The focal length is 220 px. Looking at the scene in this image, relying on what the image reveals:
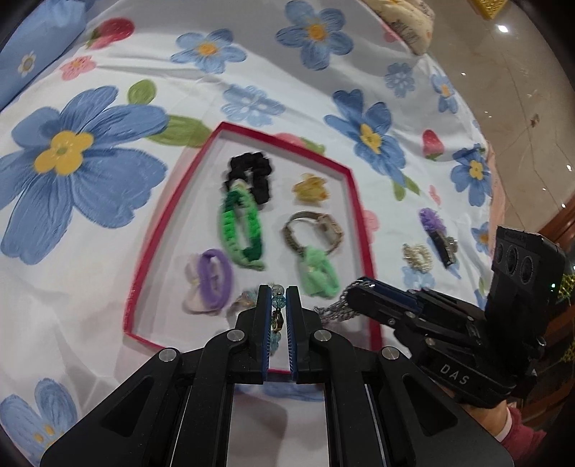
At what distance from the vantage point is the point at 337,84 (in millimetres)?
415

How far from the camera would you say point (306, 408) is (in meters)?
0.14

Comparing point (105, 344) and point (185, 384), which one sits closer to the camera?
point (185, 384)

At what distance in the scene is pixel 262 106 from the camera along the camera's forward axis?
13.73 inches

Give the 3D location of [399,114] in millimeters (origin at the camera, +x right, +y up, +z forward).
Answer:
(350, 350, 494)

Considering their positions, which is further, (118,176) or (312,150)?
(312,150)

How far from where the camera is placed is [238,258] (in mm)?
196

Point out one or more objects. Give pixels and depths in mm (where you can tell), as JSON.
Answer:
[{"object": "watch", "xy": [316, 231], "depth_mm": 262}, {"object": "beaded bracelet", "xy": [277, 304]}, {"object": "folded cloth", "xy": [399, 18]}, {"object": "black scrunchie", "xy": [251, 172], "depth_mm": 256}, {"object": "purple hair clip", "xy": [430, 220], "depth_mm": 423}, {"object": "green braided bracelet", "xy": [238, 228]}]

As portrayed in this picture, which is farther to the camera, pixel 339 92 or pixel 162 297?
pixel 339 92

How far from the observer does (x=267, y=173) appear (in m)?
0.27

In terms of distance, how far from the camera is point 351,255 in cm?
26.2

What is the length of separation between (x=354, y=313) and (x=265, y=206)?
15.1 centimetres

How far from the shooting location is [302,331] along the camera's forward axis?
8.1cm

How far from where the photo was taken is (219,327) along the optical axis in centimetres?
16.0

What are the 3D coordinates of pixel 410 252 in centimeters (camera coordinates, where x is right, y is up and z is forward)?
(23.1, -2.8, 33.2)

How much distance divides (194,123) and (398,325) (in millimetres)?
332

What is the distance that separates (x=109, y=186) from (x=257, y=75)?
13.74 inches
